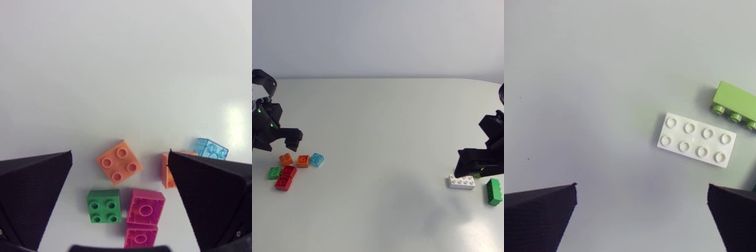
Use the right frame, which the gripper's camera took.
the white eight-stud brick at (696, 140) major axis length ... 6 cm
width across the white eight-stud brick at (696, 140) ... 3 cm
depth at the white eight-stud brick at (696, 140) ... 18 cm
